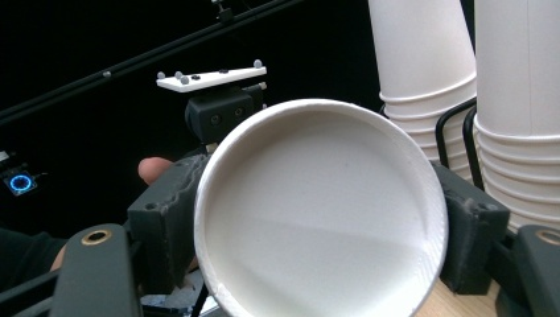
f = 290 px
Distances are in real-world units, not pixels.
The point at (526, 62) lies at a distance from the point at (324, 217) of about 6 inches.
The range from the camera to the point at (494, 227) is 3 inches.
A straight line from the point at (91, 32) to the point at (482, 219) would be 40 inches long.
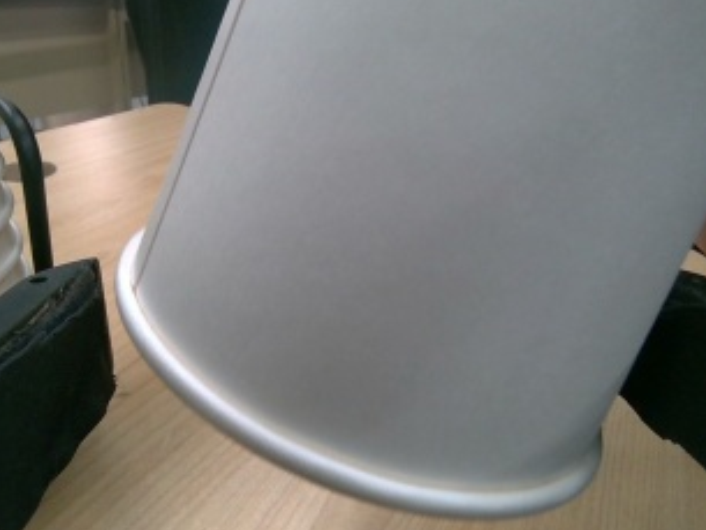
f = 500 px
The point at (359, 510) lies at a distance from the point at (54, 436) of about 6 inches.
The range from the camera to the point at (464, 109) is 2 inches.
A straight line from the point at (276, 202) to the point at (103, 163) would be 17 inches long.
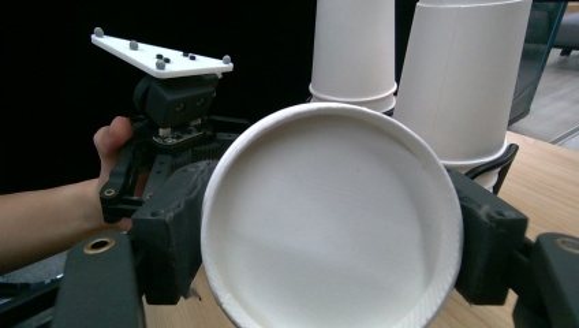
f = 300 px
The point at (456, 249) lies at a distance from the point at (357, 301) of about 1 inch.
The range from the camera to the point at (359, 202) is 3 inches.
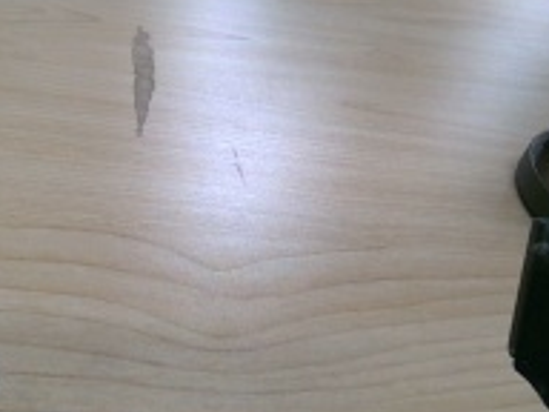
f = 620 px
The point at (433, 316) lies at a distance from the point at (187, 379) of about 3 inches.
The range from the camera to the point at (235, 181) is 9 inches.
